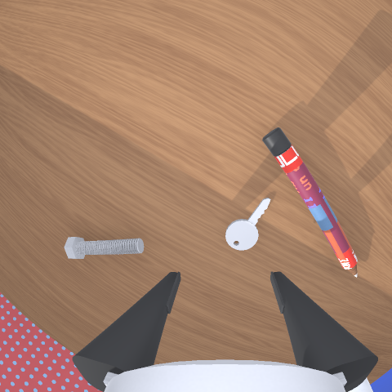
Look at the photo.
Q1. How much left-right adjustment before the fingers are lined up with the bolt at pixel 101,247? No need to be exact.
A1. left by 10 cm

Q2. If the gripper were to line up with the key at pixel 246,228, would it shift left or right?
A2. right

